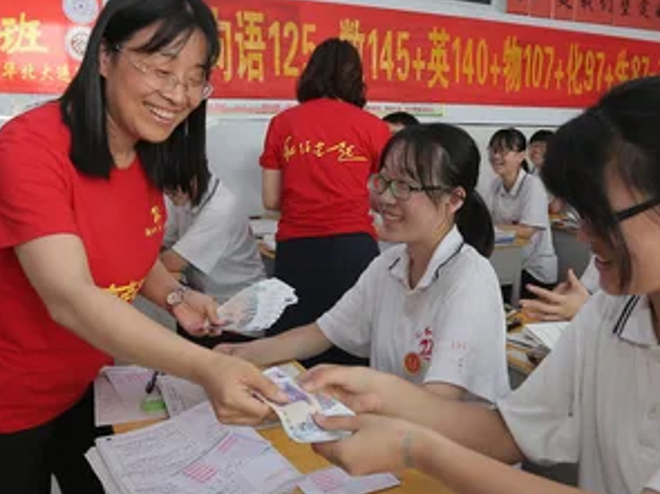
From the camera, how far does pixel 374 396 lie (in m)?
1.21

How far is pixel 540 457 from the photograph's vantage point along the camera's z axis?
112 cm

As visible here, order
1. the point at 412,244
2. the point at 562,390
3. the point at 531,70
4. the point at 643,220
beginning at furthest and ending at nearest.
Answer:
1. the point at 531,70
2. the point at 412,244
3. the point at 562,390
4. the point at 643,220

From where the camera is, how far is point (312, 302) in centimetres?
275

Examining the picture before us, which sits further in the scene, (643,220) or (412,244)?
(412,244)

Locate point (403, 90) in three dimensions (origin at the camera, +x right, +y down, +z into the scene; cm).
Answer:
(47, -97, 439)

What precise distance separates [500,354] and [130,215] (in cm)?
81

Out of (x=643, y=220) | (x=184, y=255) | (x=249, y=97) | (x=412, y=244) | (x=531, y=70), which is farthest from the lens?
(x=531, y=70)

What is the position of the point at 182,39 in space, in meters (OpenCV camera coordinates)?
(-0.25, -0.36, 1.26)

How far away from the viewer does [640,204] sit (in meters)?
0.80

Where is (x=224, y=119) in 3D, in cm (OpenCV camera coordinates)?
(-55, -68, 392)

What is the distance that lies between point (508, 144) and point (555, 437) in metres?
3.46

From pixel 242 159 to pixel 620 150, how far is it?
3328 mm

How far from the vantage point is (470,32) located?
4561 mm

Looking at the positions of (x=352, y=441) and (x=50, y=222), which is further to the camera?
(x=50, y=222)

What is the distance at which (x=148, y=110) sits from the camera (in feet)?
4.26

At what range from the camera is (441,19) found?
4.45 meters

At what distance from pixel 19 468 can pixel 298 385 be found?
575mm

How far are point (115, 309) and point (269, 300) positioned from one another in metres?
0.50

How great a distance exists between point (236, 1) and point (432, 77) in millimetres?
1340

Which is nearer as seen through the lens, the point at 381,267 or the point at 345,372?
the point at 345,372

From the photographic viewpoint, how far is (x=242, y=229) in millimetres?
2900

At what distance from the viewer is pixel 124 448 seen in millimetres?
1258
